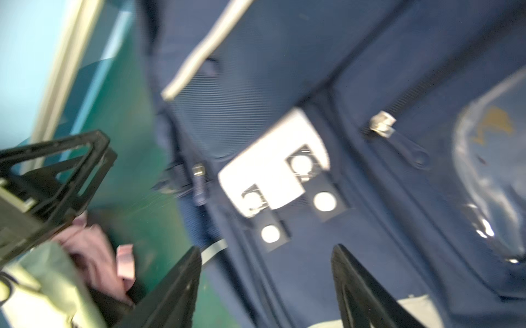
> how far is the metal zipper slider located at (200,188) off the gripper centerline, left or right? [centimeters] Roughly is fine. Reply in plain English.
7 centimetres left.
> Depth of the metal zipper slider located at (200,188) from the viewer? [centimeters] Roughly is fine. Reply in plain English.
I'd say 22 centimetres.
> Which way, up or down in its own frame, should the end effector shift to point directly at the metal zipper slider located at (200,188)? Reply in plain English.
Move down.
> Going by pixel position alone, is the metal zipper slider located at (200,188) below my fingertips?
No.
